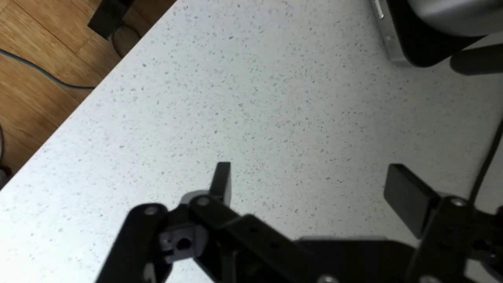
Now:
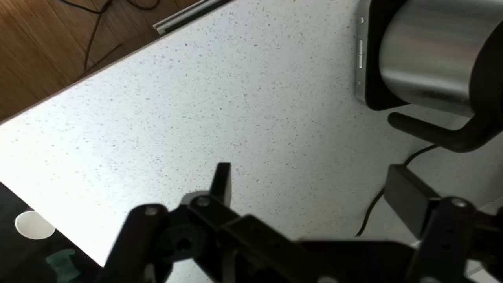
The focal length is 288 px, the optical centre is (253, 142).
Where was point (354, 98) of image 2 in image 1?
[389, 63]
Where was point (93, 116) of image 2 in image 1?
[67, 186]
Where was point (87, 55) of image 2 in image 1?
hidden
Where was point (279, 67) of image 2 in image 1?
[272, 56]
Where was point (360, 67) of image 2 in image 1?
[381, 16]
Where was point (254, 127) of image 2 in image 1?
[268, 143]
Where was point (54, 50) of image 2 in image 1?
hidden
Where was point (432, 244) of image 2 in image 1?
on the gripper
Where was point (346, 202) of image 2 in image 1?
hidden
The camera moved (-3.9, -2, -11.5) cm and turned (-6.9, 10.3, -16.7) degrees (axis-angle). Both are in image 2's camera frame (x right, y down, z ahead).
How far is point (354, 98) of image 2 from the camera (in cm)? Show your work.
Match in image 1: (389, 63)
Lens distortion: small
Corrected for the turn = (389, 63) rotated by (6.9, -10.3, 16.7) degrees = (354, 66)
Parallax in y = 66 − 98 = -32 px
Pixels from centre = 66 − 142 = -76 px
Depth = (focal length × move down − pixels from centre × move ahead) / parallax = (288 × (-2) − (-76) × (-11.5)) / (-32) = (-576 − 874) / (-32) = -1450 / (-32) = 45.3 cm
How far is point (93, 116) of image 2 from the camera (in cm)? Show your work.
Match in image 1: (67, 186)
Lens distortion: small
Corrected for the turn = (67, 186) rotated by (6.9, -10.3, 16.7) degrees = (-17, 84)
Parallax in x = -17 − 93 = -110 px
Pixels from centre = -17 − 253 = -270 px
Depth = (focal length × move right − pixels from centre × move ahead) / parallax = (288 × (-3.9) − (-270) × (-11.5)) / (-110) = (-1123.2 − 3105) / (-110) = -4228.2 / (-110) = 38.4 cm
